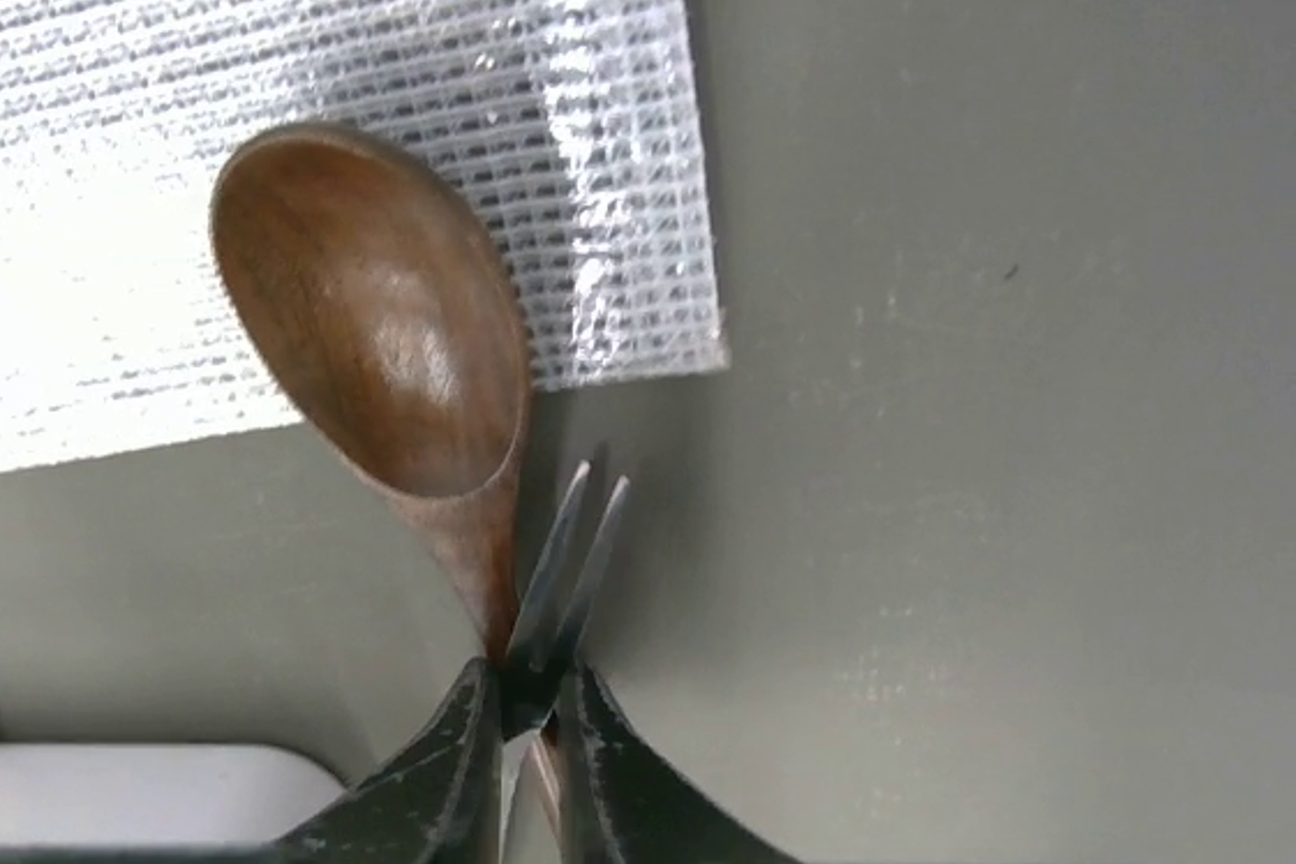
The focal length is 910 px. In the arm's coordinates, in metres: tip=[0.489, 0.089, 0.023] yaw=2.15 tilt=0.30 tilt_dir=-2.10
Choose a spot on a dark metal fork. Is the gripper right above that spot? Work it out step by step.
Dark metal fork: at (555, 567)
Spot straight below the gripper: (535, 667)
Offset right in the image ≈ 0.004 m
Offset up in the image ≈ 0.024 m
Image right, in the arm's axes = (cos(yaw), sin(yaw)) = (cos(2.15), sin(2.15)) = (-0.547, 0.837)
Image up, in the arm's axes = (-sin(yaw), cos(yaw)) = (-0.837, -0.547)
Move = offset right × image right + offset up × image up = 0.004 × (-0.547, 0.837) + 0.024 × (-0.837, -0.547) = (-0.022, -0.010) m
New position = tip + move = (0.489, 0.089) + (-0.022, -0.010) = (0.467, 0.079) m
Distance to move = √((-0.022)² + (-0.010)²) = 0.024 m
Lined up (within 0.02 m)? 0.024 ≥ 0.02, so no
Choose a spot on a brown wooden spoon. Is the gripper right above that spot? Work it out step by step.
Brown wooden spoon: at (375, 313)
Spot straight below the gripper: (535, 667)
Offset right in the image ≈ -0.016 m
Offset up in the image ≈ 0.064 m
Image right, in the arm's axes = (cos(yaw), sin(yaw)) = (cos(2.15), sin(2.15)) = (-0.547, 0.837)
Image up, in the arm's axes = (-sin(yaw), cos(yaw)) = (-0.837, -0.547)
Move = offset right × image right + offset up × image up = -0.016 × (-0.547, 0.837) + 0.064 × (-0.837, -0.547) = (-0.045, -0.048) m
New position = tip + move = (0.489, 0.089) + (-0.045, -0.048) = (0.444, 0.041) m
Distance to move = √((-0.045)² + (-0.048)²) = 0.066 m
Lined up (within 0.02 m)? 0.066 ≥ 0.02, so no
